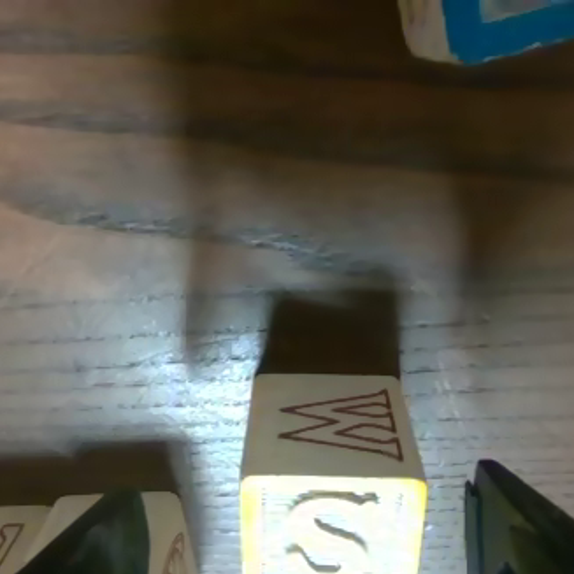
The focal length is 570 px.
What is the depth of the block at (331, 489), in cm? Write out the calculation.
Physical size ≈ 2.9 cm
Edge pixels: (241, 489), (425, 489)
Apparent size = 425 - 241 = 184 px
Depth = focal length · physical size / apparent size = 570 · 2.9 / 184 = 9.0 cm
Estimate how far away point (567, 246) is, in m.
0.103
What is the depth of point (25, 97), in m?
0.095
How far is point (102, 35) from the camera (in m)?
0.091
